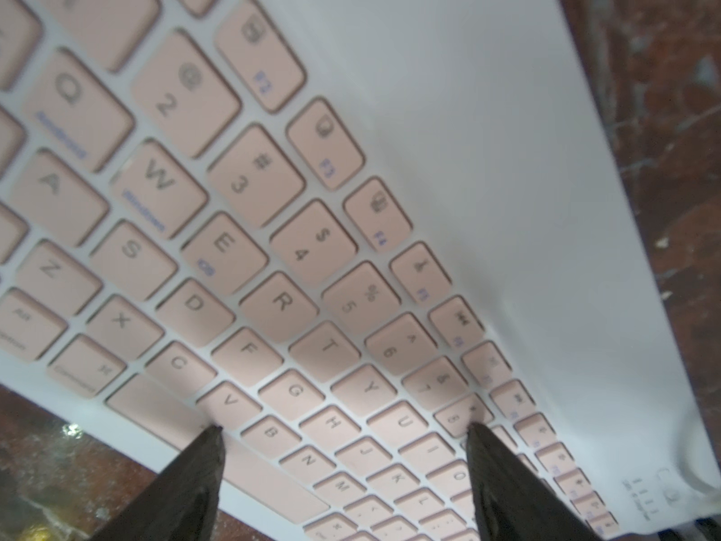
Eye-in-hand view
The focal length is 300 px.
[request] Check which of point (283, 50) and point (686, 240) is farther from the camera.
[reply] point (686, 240)
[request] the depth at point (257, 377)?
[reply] 8.1 cm
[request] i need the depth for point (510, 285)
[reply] 7.4 cm
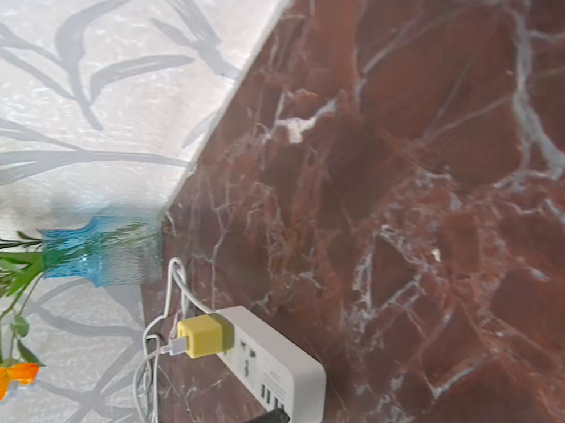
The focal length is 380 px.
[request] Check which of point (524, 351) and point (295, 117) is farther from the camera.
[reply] point (295, 117)
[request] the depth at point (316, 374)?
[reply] 30.1 cm
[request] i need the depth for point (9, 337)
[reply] 72.4 cm
